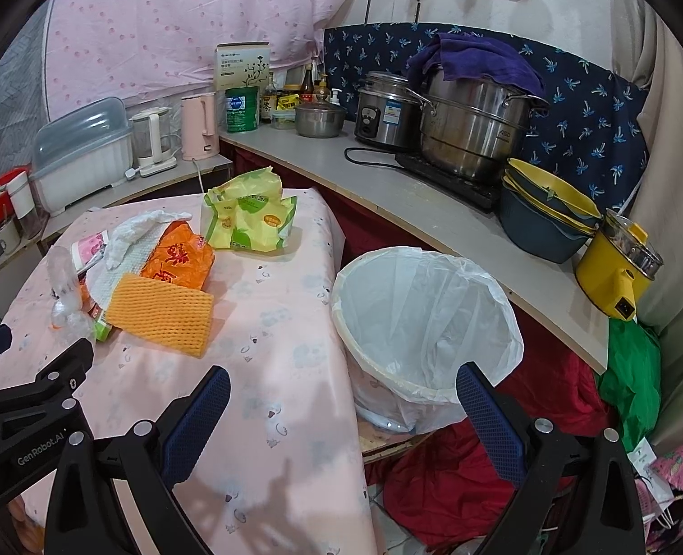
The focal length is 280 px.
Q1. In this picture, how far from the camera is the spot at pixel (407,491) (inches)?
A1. 25.2 in.

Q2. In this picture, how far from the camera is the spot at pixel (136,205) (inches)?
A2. 20.8 in.

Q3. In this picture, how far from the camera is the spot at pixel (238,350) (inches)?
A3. 11.1 in.

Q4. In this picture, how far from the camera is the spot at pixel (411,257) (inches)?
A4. 17.0 in.

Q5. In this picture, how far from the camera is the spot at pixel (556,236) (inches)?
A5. 15.9 in.

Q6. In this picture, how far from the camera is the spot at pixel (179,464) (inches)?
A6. 2.3 in.

